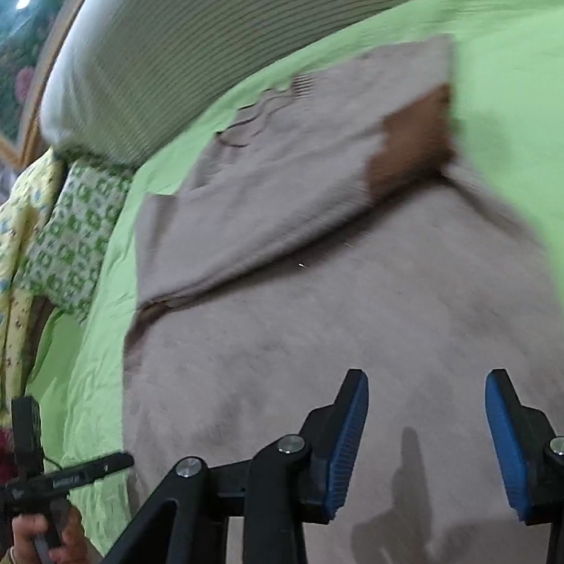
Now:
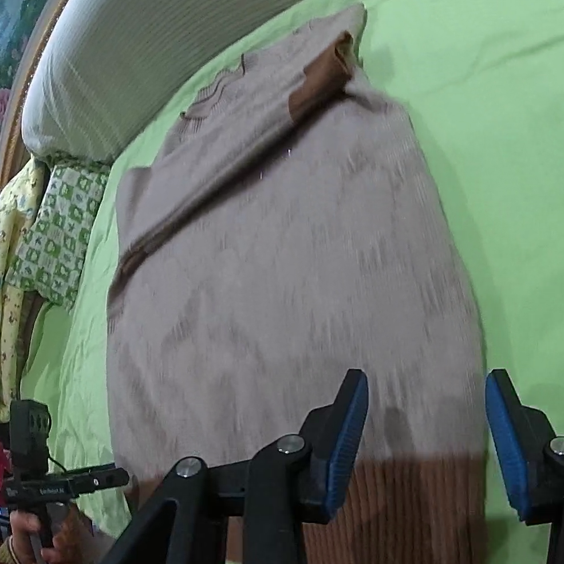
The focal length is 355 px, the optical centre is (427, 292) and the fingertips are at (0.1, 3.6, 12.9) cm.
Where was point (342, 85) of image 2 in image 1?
[440, 164]
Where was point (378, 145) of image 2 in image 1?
[490, 272]
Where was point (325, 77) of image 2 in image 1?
[418, 147]
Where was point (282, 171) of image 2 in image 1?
[352, 267]
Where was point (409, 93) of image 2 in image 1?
[535, 202]
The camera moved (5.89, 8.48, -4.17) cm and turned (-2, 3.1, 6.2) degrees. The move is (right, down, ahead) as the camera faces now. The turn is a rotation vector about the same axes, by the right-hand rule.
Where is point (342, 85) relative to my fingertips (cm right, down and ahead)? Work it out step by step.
Same point in image 1: (440, 164)
Lens distortion: too large to triangulate
Estimated depth ≈ 25.3 cm
Right of the camera ≈ -7.1 cm
Down from the camera ≈ -17.3 cm
From the fingertips = (right, down, depth) - fingertips = (-7.1, -17.3, 25.3) - (0.1, 3.6, 12.9) = (-7.2, -20.9, 12.4) cm
Between the fingers? no
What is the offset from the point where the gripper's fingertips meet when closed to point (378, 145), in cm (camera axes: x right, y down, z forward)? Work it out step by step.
Same point in image 1: (490, 272)
Lens distortion: too large to triangulate
Estimated depth ≈ 22.1 cm
Right of the camera ≈ -3.3 cm
Down from the camera ≈ -9.8 cm
From the fingertips = (right, down, depth) - fingertips = (-3.3, -9.8, 22.1) - (0.1, 3.6, 12.9) = (-3.4, -13.4, 9.2) cm
Between the fingers? no
